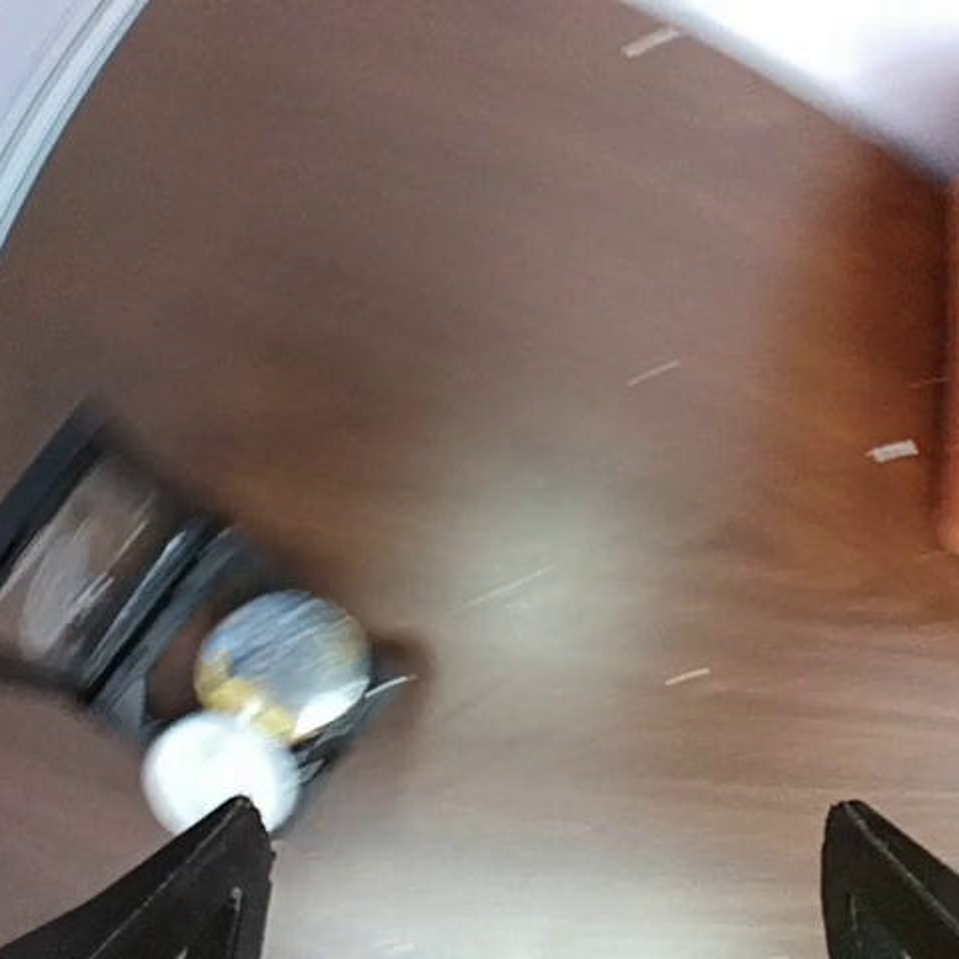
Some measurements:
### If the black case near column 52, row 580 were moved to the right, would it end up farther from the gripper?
no

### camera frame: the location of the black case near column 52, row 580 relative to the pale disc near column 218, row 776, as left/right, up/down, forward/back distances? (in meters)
left by 0.055, then up by 0.054, then forward by 0.000

